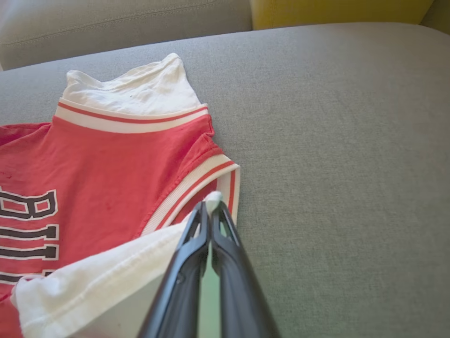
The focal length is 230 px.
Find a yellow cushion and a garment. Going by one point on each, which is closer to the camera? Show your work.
Yellow cushion: pixel (275, 13), depth ~ 42.5 cm
Garment: pixel (31, 195), depth ~ 21.2 cm
Compare the depths: 21.2 < 42.5
Closer to the camera: garment
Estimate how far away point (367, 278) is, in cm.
16.0
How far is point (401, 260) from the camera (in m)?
0.163
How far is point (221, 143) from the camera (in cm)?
22.8
